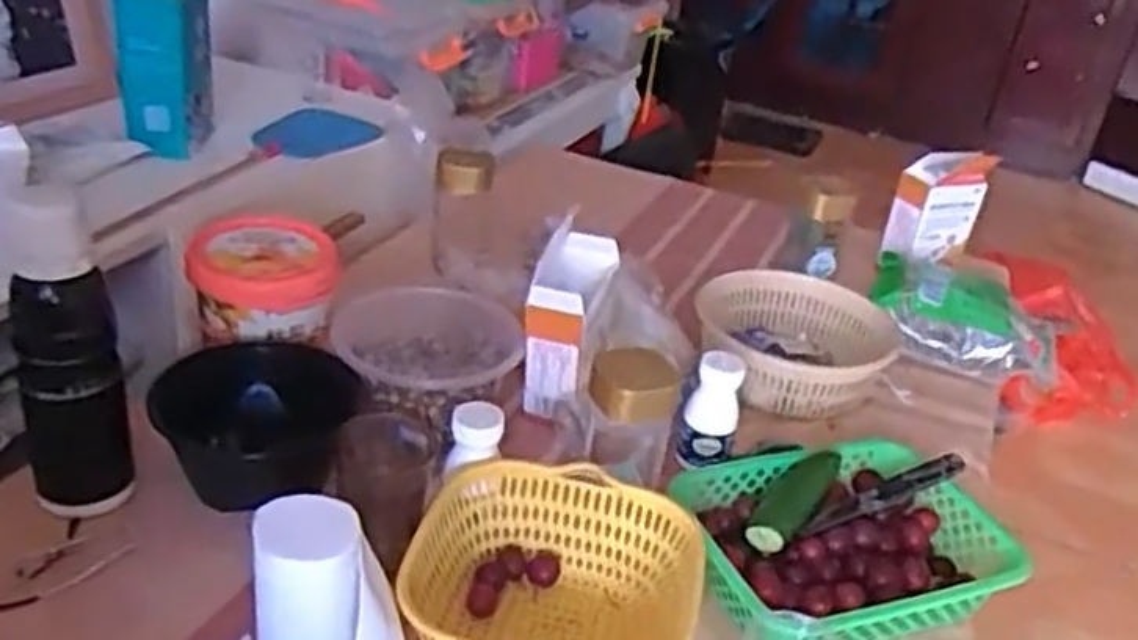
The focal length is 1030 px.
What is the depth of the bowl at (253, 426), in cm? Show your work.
Opposite edges: (145, 408), (358, 408)
Physical span ≈ 17.8 cm
Span in pixels = 358 - 145 = 213 px
Distance = focal length · physical span / span in pixels = 1030 · 17.8 / 213 = 86.1 cm
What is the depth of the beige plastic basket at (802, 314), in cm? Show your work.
Opposite edges: (700, 341), (900, 341)
Physical span ≈ 21.5 cm
Span in pixels = 900 - 700 = 200 px
Distance = focal length · physical span / span in pixels = 1030 · 21.5 / 200 = 110.7 cm
